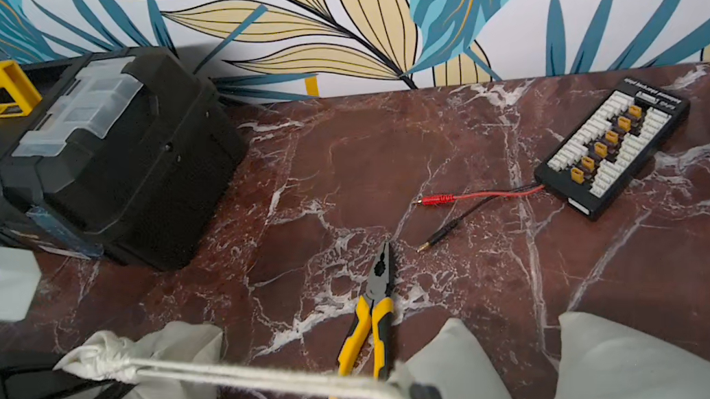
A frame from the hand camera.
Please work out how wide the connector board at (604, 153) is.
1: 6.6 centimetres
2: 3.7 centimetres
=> 1: 6.6 centimetres
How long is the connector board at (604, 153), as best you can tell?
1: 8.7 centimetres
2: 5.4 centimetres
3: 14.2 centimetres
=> 3: 14.2 centimetres
